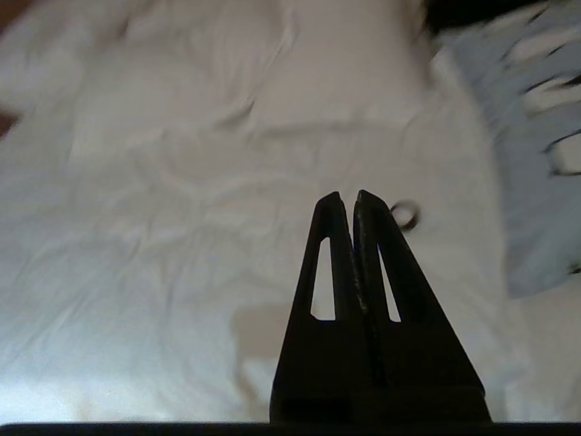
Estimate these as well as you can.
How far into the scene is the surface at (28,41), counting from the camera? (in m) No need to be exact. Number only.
1.39
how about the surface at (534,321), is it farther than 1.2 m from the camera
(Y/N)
N
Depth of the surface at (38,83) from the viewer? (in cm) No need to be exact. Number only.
136
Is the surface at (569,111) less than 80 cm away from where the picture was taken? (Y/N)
Y
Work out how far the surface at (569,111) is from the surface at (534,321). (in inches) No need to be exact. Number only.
11
